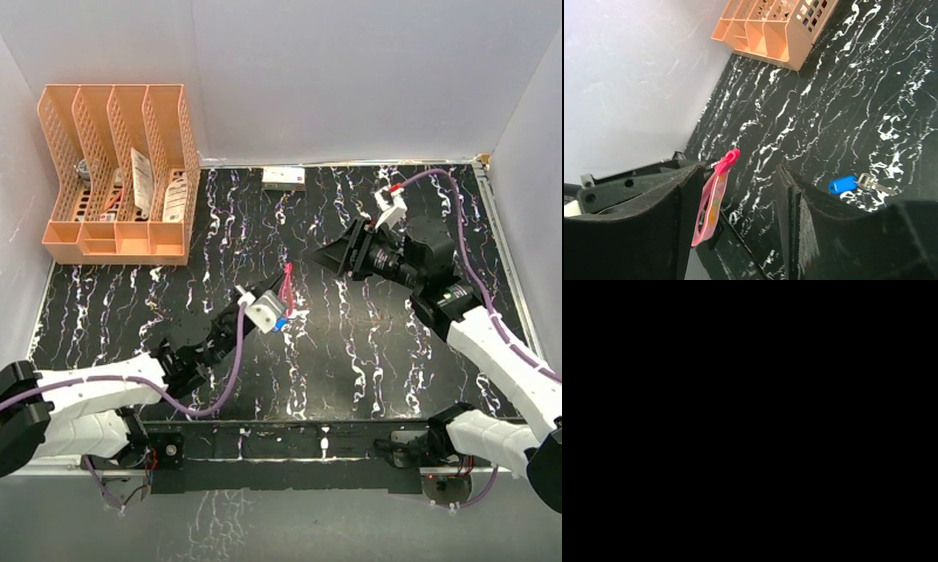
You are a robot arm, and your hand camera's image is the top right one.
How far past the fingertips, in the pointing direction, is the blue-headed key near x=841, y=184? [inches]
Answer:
Around 3.7 inches to go.
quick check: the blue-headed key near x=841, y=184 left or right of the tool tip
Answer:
Right, judging by the image.
